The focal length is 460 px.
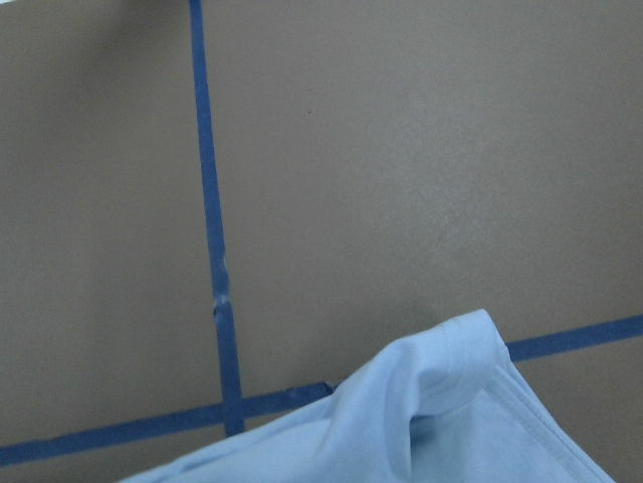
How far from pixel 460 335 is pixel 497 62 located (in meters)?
0.21

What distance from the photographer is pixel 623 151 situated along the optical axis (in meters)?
0.28

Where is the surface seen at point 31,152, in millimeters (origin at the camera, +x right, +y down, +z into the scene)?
(-210, -63, 334)

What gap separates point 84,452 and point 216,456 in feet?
0.23

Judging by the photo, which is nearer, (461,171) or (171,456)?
(171,456)

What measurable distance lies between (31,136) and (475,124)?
317mm

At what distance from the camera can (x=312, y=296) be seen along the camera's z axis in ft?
0.84

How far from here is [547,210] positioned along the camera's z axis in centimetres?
26.7

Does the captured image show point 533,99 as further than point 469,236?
Yes

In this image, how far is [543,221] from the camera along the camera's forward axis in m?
0.26

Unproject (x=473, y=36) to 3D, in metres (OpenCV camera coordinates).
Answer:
(0.110, -0.148, 0.339)

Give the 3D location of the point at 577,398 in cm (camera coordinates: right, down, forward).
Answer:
(12.0, 7.5, 21.9)

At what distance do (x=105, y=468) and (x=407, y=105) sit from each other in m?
0.28

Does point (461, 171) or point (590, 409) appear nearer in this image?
point (590, 409)

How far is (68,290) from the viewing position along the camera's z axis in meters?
0.28

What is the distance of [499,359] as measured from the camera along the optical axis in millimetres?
225

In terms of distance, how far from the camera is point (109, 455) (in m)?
0.23

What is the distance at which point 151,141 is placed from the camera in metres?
0.33

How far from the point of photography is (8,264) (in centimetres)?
29.1

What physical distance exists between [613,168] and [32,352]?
351mm

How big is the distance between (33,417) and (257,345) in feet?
0.40

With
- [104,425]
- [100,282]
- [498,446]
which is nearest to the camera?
[498,446]

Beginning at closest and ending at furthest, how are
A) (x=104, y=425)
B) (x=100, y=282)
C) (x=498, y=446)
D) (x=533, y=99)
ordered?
(x=498, y=446)
(x=104, y=425)
(x=100, y=282)
(x=533, y=99)
